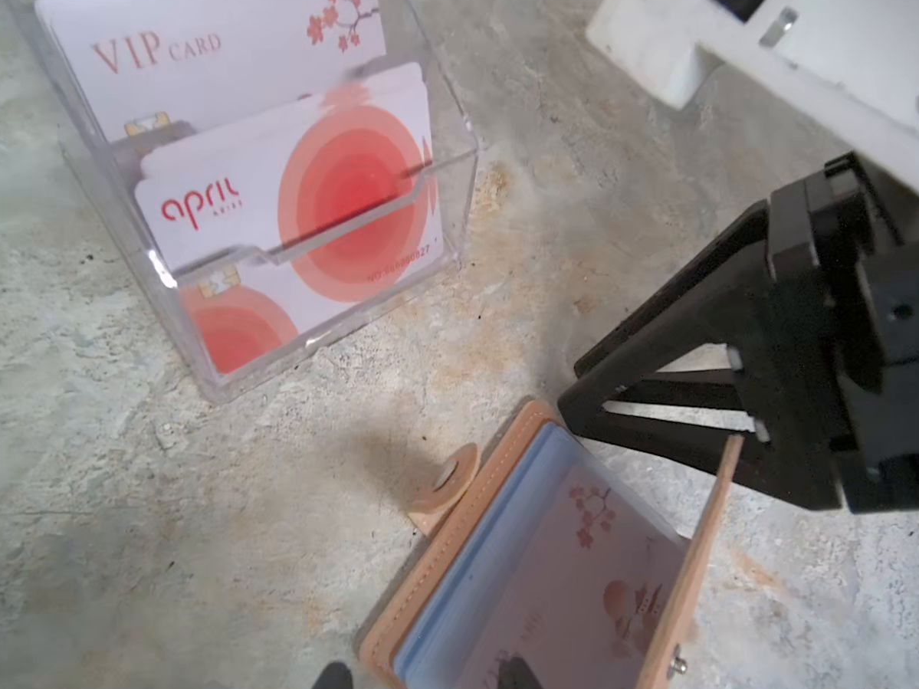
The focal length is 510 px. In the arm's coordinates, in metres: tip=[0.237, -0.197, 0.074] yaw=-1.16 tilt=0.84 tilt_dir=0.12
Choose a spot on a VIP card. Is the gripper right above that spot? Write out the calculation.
VIP card: at (208, 54)
Where the gripper would land: (363, 639)
Gap right in the picture ≈ -0.055 m
Gap up in the picture ≈ 0.136 m
Picture right, in the arm's axes = (cos(yaw), sin(yaw)) = (cos(-1.16), sin(-1.16)) = (0.399, -0.917)
Picture up, in the arm's axes = (-sin(yaw), cos(yaw)) = (0.917, 0.399)
Move = gap right × picture right + gap up × picture up = -0.055 × (0.399, -0.917) + 0.136 × (0.917, 0.399) = (0.103, 0.105) m
Goal = tip + move = (0.237, -0.197) + (0.103, 0.105) = (0.340, -0.092) m
Length of the move = √(0.103² + 0.105²) = 0.147 m
Lined up (within 0.02 m)? 0.147 ≥ 0.02, so no
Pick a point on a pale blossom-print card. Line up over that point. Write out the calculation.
Pale blossom-print card: at (557, 604)
Where the gripper would land: (363, 639)
Gap right in the picture ≈ 0.065 m
Gap up in the picture ≈ 0.008 m
Picture right, in the arm's axes = (cos(yaw), sin(yaw)) = (cos(-1.16), sin(-1.16)) = (0.399, -0.917)
Picture up, in the arm's axes = (-sin(yaw), cos(yaw)) = (0.917, 0.399)
Move = gap right × picture right + gap up × picture up = 0.065 × (0.399, -0.917) + 0.008 × (0.917, 0.399) = (0.033, -0.056) m
Goal = tip + move = (0.237, -0.197) + (0.033, -0.056) = (0.270, -0.253) m
Length of the move = √(0.033² + (-0.056)²) = 0.065 m
Lined up already (within 0.02 m)? 0.065 ≥ 0.02, so no
